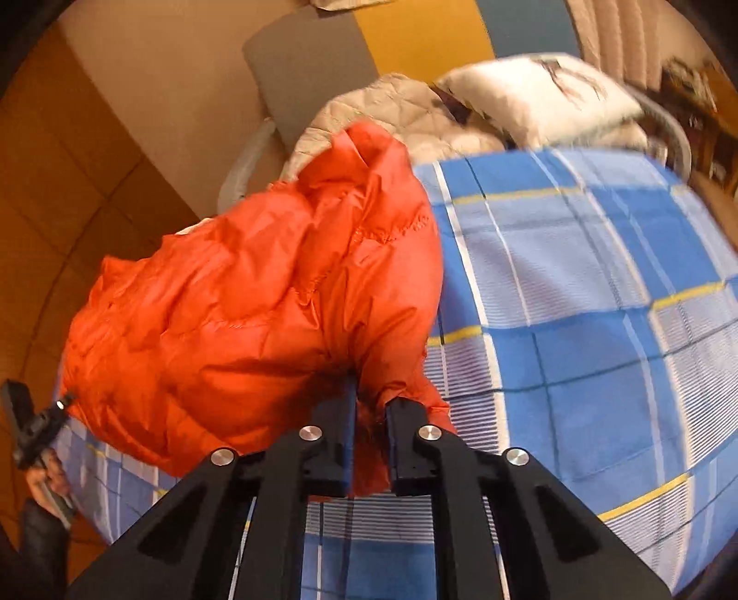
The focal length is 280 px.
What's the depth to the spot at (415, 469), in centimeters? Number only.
6.9
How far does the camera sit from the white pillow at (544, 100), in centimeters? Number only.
37.9
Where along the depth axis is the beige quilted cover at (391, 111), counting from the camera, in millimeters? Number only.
592
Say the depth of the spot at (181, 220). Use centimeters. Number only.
131.3
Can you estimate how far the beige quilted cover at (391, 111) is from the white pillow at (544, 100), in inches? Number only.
14.9
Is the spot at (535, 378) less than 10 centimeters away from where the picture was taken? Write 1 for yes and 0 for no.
0
